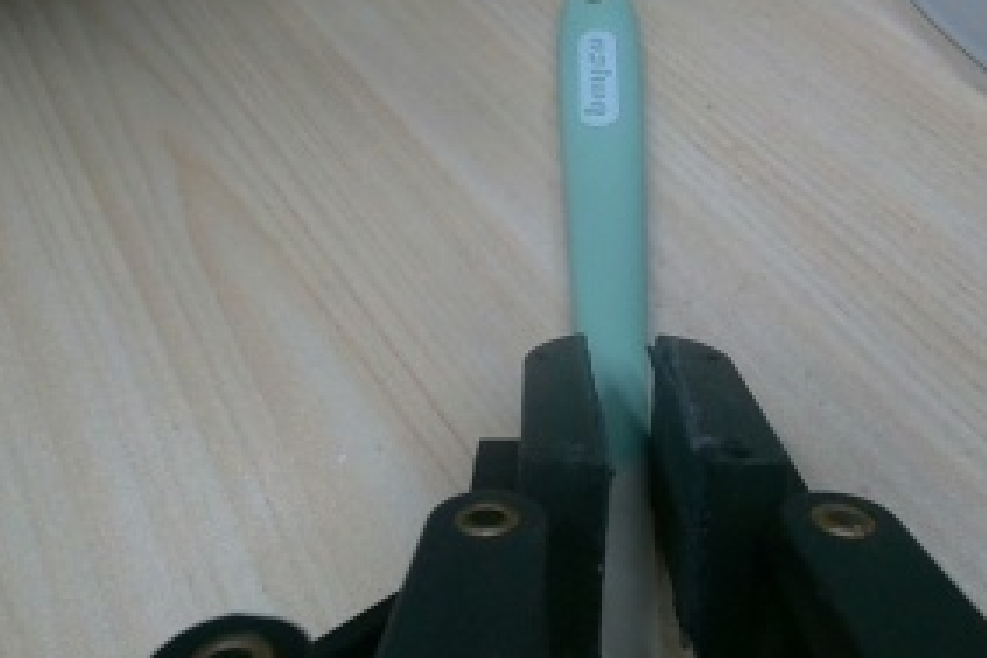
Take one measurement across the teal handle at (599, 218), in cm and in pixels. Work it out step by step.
True size ~ 1.2 cm
Edges: (567, 219), (640, 217)
Size in the image = sqrt((640 - 567)**2 + (219 - 217)**2) = 73 px
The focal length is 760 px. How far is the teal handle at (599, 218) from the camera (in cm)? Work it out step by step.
Depth = focal length * true size / size in the image = 760 * 1.2 / 73 = 12.5 cm
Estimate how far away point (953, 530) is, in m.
0.106
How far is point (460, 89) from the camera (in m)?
0.151
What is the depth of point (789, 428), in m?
0.114
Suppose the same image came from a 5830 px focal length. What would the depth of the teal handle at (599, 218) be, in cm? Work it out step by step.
Depth = focal length * true size / size in the image = 5830 * 1.2 / 73 = 95.8 cm
